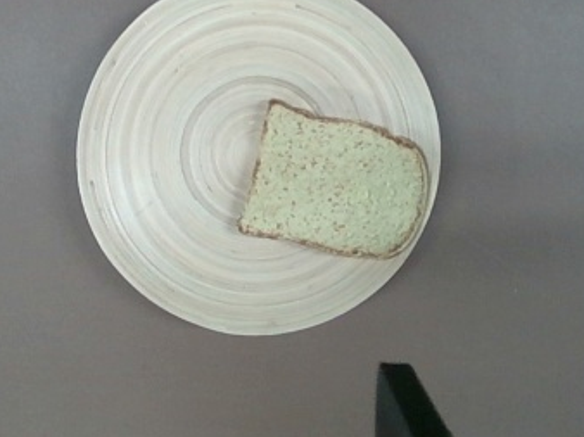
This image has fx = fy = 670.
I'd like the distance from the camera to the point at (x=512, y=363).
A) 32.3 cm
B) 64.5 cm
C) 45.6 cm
B) 64.5 cm
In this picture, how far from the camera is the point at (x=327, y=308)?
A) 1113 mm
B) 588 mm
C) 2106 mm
B) 588 mm
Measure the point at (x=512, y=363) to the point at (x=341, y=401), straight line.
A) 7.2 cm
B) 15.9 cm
B) 15.9 cm
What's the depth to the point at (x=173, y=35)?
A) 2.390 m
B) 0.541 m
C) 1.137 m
B) 0.541 m
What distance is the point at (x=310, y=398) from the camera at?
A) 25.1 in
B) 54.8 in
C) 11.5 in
A) 25.1 in
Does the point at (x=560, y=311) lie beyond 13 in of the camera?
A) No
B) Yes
B) Yes
